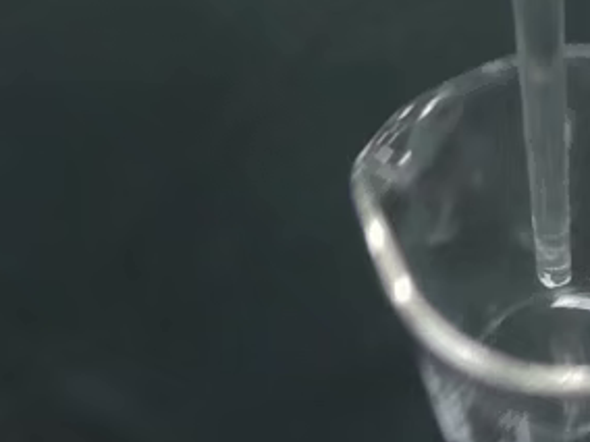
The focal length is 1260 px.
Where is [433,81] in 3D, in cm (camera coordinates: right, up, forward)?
(4.0, 4.0, 36.4)

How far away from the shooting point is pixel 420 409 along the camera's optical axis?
0.316 m

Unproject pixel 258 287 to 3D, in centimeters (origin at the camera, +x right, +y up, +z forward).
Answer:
(-1.0, -1.8, 34.3)

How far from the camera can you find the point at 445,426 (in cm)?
28.1

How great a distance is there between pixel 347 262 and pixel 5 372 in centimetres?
9.7

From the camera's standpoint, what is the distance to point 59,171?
1.238 ft

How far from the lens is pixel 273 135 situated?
0.367m

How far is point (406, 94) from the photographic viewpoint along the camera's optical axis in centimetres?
36.4

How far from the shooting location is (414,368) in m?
0.321

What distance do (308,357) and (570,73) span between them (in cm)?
11.9

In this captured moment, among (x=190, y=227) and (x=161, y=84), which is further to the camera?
(x=161, y=84)

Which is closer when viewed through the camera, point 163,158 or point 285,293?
point 285,293

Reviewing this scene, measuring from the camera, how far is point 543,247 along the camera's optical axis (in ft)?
0.955

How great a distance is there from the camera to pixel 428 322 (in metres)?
0.219

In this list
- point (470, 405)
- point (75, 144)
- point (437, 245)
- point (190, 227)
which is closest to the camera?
point (470, 405)

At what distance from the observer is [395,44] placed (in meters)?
0.374

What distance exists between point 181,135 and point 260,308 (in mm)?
64

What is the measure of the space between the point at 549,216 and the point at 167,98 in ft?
0.475

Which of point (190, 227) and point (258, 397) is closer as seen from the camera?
point (258, 397)

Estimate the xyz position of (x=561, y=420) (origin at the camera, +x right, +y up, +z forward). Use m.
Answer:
(0.047, -0.035, 0.226)

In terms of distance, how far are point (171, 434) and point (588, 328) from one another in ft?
0.356

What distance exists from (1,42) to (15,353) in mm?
112

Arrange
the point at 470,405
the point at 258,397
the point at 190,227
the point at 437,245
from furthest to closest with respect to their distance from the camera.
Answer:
the point at 190,227 > the point at 258,397 > the point at 437,245 > the point at 470,405
